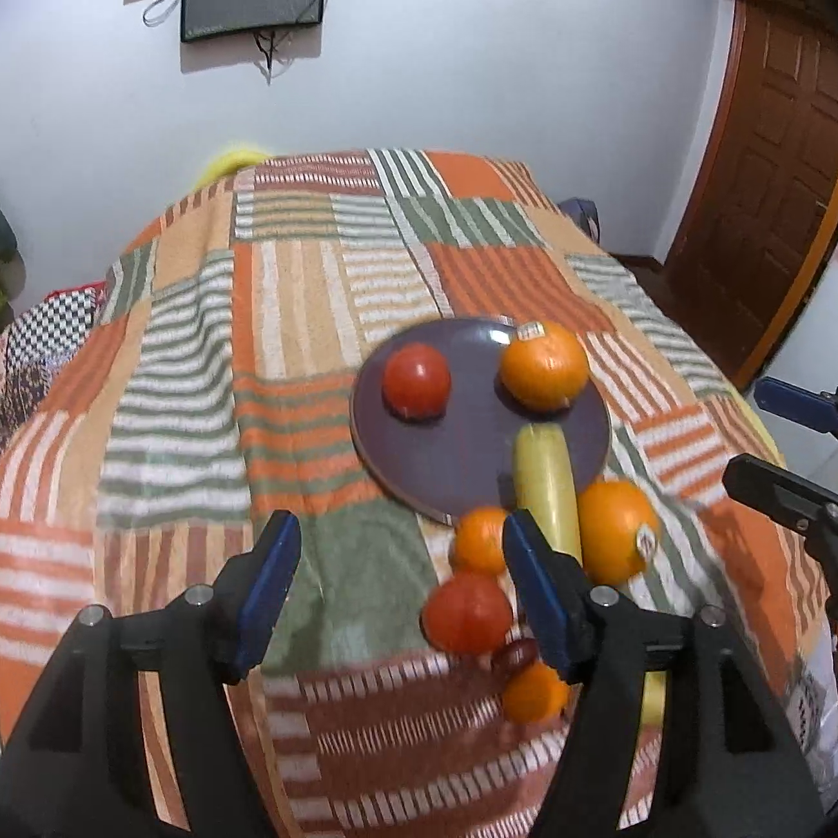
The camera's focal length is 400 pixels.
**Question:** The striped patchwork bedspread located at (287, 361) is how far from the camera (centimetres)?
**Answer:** 31.3

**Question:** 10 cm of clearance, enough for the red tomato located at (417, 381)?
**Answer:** yes

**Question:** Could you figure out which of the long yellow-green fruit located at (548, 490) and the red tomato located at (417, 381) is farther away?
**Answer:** red tomato

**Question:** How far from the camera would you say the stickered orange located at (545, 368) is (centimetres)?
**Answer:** 26.3

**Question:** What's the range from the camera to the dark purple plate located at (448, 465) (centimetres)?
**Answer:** 26.2

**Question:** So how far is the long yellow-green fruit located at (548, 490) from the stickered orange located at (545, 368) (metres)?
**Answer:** 0.100

